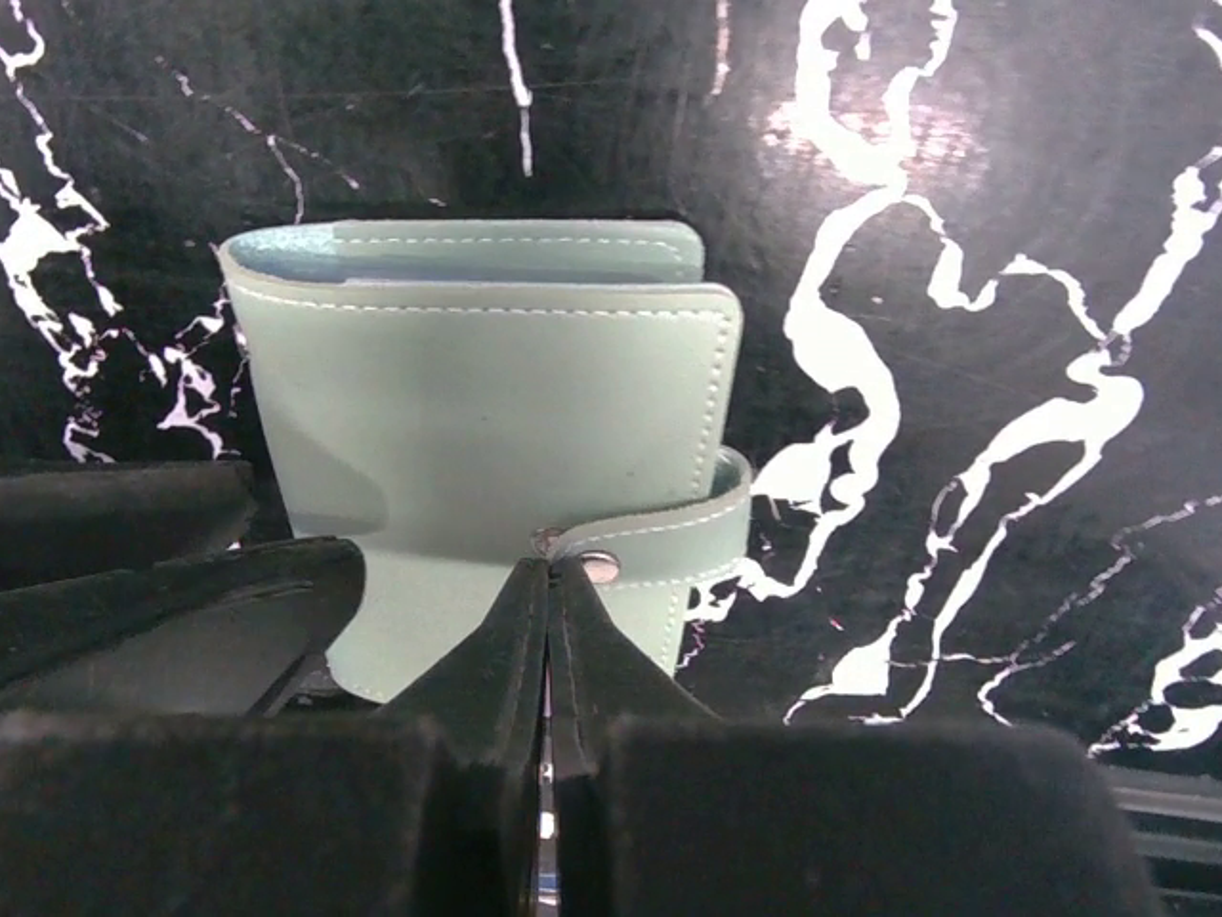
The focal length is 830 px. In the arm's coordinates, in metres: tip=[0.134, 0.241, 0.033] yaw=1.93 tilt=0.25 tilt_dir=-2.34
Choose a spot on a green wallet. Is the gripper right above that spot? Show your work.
Green wallet: pixel (493, 358)
Where the gripper would land: (559, 500)
Gap right in the picture: about -0.009 m
Gap up in the picture: about 0.042 m
Picture right, in the arm's axes = (cos(yaw), sin(yaw)) = (cos(1.93), sin(1.93)) = (-0.352, 0.936)
Picture up, in the arm's axes = (-sin(yaw), cos(yaw)) = (-0.936, -0.352)
Move = gap right * picture right + gap up * picture up = -0.009 * (-0.352, 0.936) + 0.042 * (-0.936, -0.352) = (-0.036, -0.023) m
Target = tip + move = (0.134, 0.241) + (-0.036, -0.023) = (0.098, 0.218) m
Length of the move = sqrt((-0.036)^2 + (-0.023)^2) = 0.043 m
Lined up (within 0.02 m)? 0.043 >= 0.02, so no
